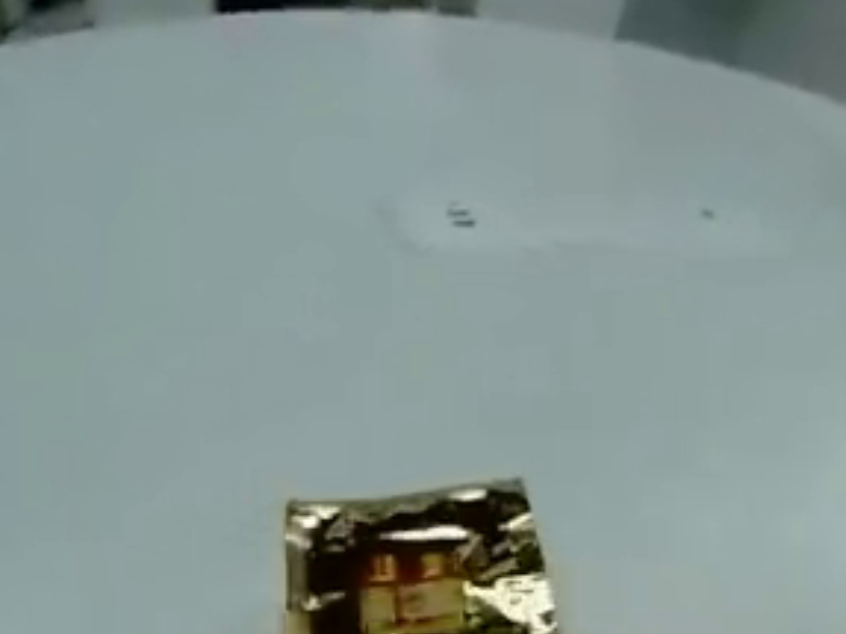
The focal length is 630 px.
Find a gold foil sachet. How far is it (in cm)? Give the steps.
Position in the image: (420, 597)
Endpoints: (287, 617), (548, 591)
Size in pixels = √((548 − 287)² + (617 − 591)²) = 262 px
Actual size ≈ 5.9 cm
Depth = focal length × actual size / size in pixels = 630 × 5.9 / 262 = 14.2 cm
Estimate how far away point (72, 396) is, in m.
0.228
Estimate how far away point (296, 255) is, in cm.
31.0
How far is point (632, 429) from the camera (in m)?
0.252
